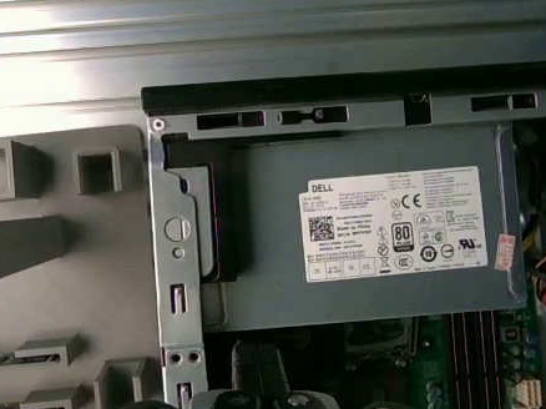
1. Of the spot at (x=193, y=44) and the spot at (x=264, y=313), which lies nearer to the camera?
The spot at (x=264, y=313)
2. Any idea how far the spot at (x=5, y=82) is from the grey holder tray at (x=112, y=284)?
~17.1 cm
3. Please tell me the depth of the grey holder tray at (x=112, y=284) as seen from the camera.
~35.2 cm
